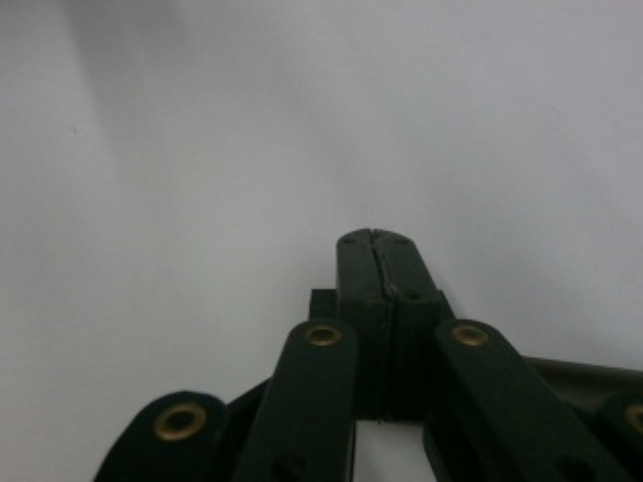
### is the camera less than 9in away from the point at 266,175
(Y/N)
Y

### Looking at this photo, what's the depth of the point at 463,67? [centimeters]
About 14.7cm from the camera.

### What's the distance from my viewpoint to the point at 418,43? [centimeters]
The point at 418,43 sits about 15.3cm away.

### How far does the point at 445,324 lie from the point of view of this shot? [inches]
Roughly 2.7in.

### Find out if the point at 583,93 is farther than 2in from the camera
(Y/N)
Y

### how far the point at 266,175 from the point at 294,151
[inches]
0.5in or so.

